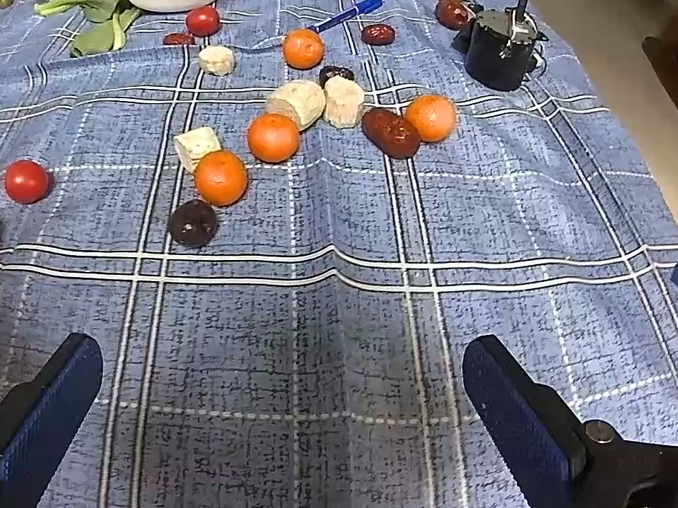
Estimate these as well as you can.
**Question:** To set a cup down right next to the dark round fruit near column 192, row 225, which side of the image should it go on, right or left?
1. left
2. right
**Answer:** 1.

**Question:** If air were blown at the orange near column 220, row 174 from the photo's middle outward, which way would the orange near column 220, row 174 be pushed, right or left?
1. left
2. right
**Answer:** 1.

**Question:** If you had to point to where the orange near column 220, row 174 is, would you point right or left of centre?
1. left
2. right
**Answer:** 1.

